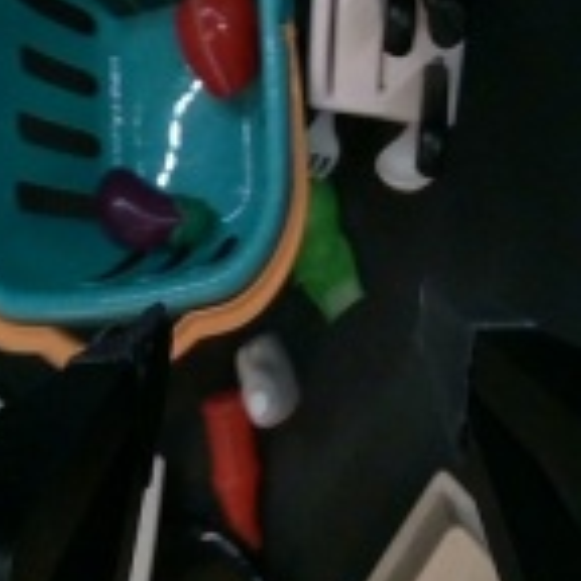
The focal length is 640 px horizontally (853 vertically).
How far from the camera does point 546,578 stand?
0.357 feet

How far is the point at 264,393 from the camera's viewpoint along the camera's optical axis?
35.4 cm

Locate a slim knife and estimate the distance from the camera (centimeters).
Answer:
(231,470), 38.9 centimeters

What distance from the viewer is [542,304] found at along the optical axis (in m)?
0.400

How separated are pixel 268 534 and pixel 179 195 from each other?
177 millimetres

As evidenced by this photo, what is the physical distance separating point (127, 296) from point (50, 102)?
0.140m

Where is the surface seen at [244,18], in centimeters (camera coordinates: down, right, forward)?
(-12.2, -2.8, 37.2)

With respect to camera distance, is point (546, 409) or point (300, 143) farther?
point (300, 143)

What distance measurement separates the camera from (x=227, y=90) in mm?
384

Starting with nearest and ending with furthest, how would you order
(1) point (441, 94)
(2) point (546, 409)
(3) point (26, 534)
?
(3) point (26, 534) → (2) point (546, 409) → (1) point (441, 94)

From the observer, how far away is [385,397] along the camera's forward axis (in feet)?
1.357

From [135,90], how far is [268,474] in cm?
21.5

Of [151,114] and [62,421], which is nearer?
[62,421]

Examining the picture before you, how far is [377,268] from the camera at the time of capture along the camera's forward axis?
0.418m

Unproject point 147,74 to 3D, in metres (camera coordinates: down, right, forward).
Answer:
(-0.111, -0.099, 0.428)

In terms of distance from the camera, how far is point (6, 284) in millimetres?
310

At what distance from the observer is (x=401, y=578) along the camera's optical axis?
397mm

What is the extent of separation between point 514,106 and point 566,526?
13.01 inches
